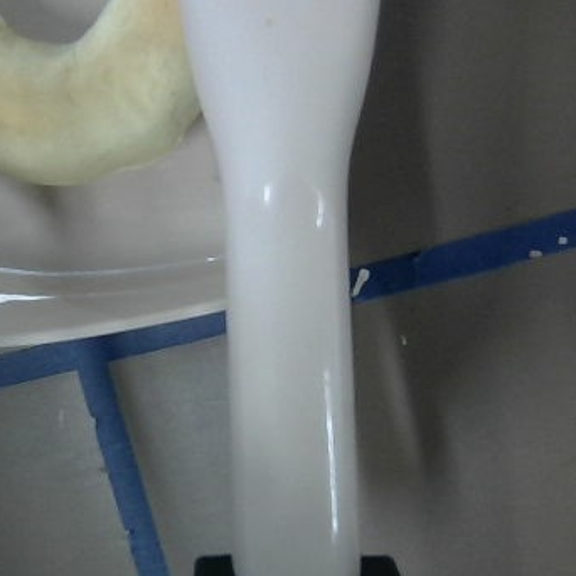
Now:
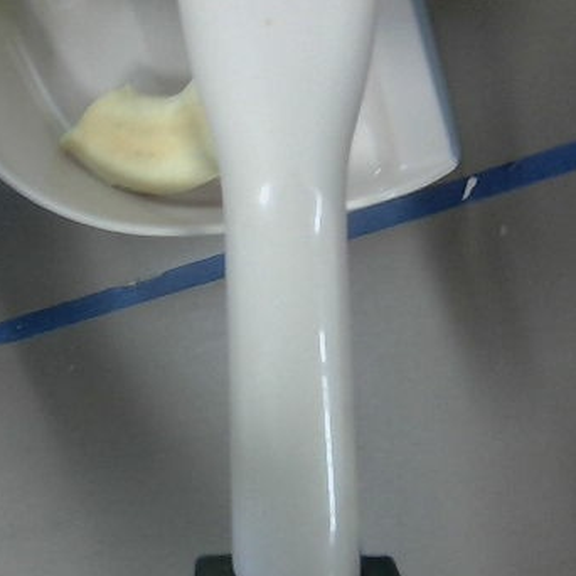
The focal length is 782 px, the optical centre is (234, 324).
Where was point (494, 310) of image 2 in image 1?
[389, 441]
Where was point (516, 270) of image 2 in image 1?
[419, 391]
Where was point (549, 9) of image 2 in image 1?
[476, 47]
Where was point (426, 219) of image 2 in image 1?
hidden
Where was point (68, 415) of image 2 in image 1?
out of view
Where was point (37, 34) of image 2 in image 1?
out of view
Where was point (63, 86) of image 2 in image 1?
out of view
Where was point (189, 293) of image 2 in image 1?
out of view
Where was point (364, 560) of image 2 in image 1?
on the gripper
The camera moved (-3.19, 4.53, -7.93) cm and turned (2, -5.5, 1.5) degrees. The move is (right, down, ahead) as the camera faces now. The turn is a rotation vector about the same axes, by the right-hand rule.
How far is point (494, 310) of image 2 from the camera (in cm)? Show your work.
Same point in image 1: (389, 441)
Lens distortion: small
Without the rotation = (389, 441) rotated by (-2, 5.5, -1.5) degrees = (473, 467)
Shift in y = 467 − 310 = 157 px
Pixels from centre = 467 − 324 = 143 px
Depth = (focal length × move down − pixels from centre × move ahead) ÷ shift = (782 × 4.53 − 143 × (-7.93)) ÷ 157 = (3542.46 − (-1133.99)) ÷ 157 = 4676.45 ÷ 157 = 29.8 cm
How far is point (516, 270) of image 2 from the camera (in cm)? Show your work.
Same point in image 1: (419, 391)
Lens distortion: small
Without the rotation = (419, 391) rotated by (-2, 5.5, -1.5) degrees = (503, 415)
Shift in y = 415 − 270 = 145 px
Pixels from centre = 415 − 324 = 91 px
Depth = (focal length × move down − pixels from centre × move ahead) ÷ shift = (782 × 4.53 − 91 × (-7.93)) ÷ 145 = (3542.46 − (-721.63)) ÷ 145 = 4264.09 ÷ 145 = 29.4 cm
